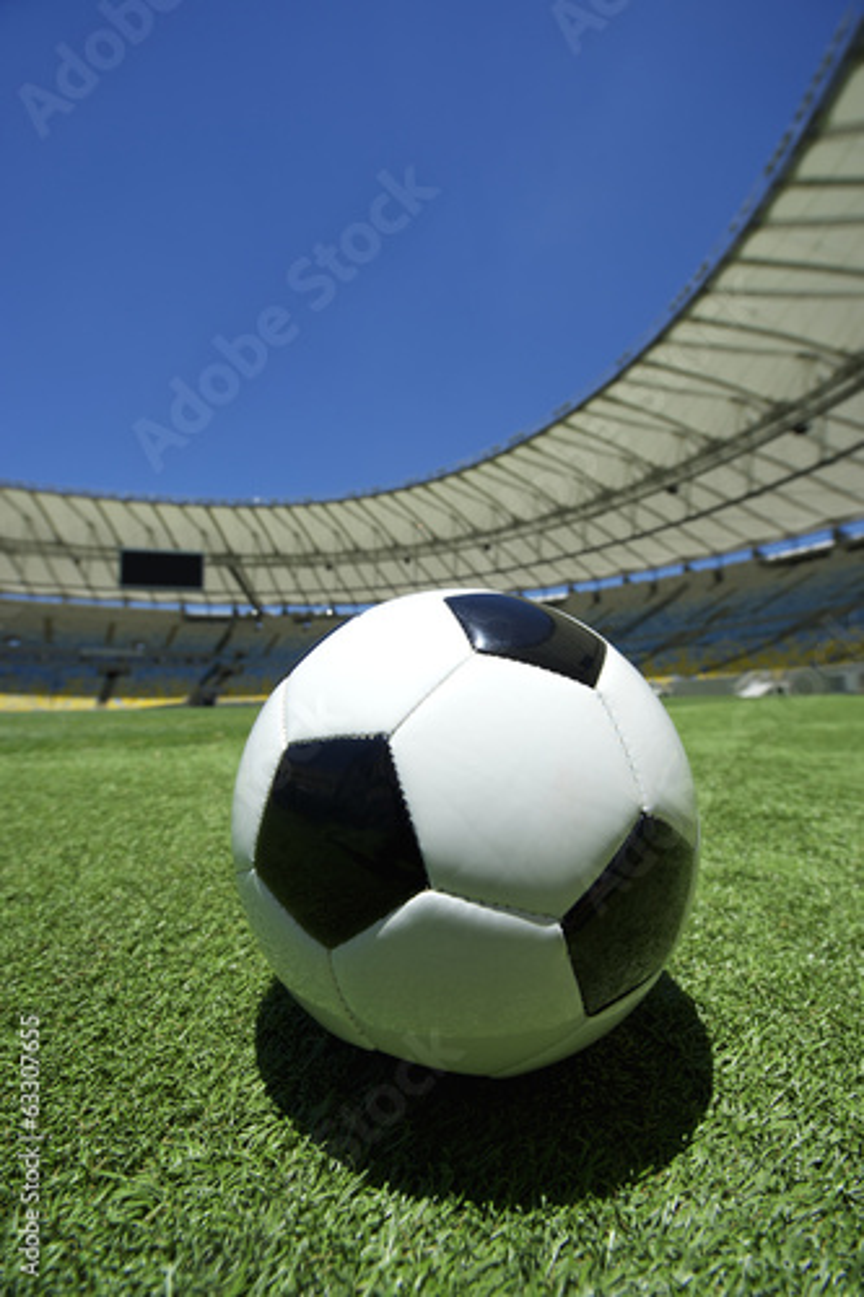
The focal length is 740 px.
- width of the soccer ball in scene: 220 mm
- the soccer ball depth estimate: 315 mm
